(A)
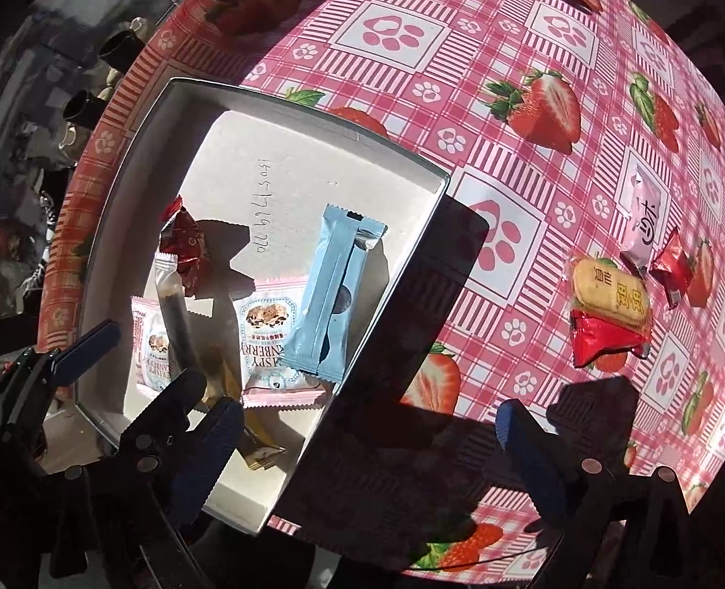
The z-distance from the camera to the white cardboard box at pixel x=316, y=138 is 180 mm.
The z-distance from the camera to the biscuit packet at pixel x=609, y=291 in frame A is 162 mm.
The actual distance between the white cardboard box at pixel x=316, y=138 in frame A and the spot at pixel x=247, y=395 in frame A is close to 174 mm.
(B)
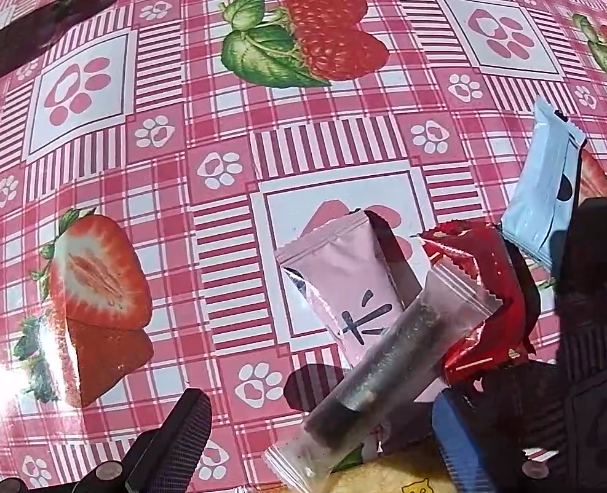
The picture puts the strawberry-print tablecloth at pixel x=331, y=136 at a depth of 173 mm.
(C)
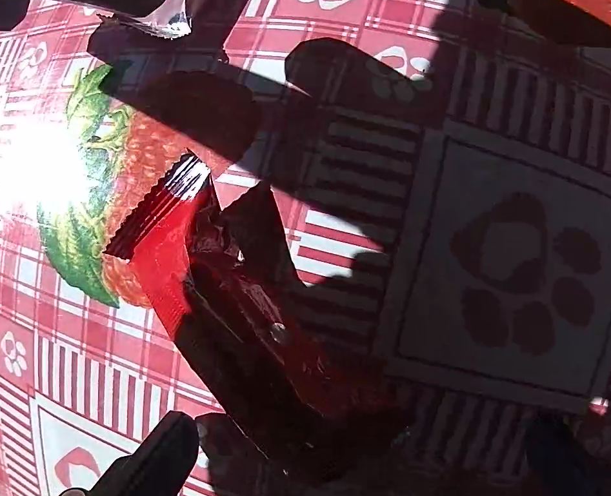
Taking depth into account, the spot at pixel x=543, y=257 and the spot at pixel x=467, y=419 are 65 mm apart.
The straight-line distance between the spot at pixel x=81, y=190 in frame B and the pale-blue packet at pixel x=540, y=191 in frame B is 228 mm.
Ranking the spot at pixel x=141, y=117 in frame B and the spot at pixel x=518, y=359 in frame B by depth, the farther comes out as the spot at pixel x=141, y=117 in frame B.
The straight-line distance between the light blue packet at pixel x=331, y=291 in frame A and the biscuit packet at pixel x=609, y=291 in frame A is 188 mm.
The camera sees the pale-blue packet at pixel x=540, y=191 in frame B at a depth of 162 mm.
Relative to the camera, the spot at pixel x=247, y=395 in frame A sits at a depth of 185 mm.
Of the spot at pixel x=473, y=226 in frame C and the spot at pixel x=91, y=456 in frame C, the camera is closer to the spot at pixel x=473, y=226 in frame C.
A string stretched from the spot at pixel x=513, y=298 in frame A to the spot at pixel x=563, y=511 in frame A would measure 156 mm.
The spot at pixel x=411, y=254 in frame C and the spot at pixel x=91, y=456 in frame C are 174 mm apart.
